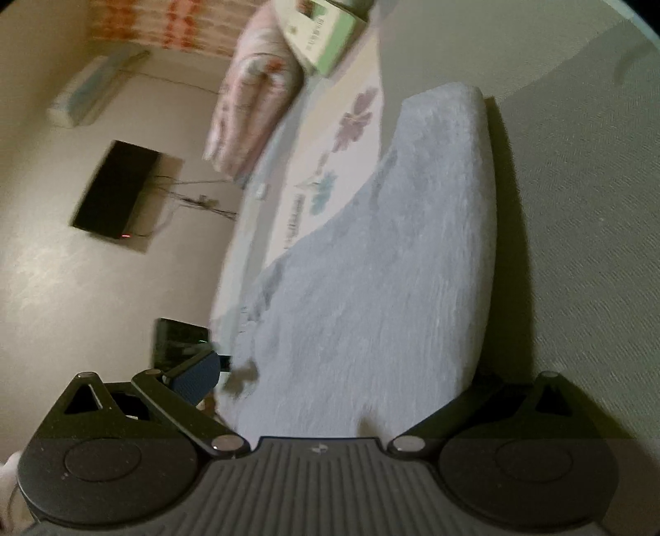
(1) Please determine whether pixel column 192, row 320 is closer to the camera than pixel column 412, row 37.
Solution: no
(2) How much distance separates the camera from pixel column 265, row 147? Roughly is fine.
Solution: Depth: 1.2 m.
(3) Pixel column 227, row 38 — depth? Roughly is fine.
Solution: Looks like 1.9 m.
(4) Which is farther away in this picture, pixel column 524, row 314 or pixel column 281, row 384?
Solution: Pixel column 281, row 384, I'd say.
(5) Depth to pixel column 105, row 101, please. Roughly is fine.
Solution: About 1.8 m from the camera.
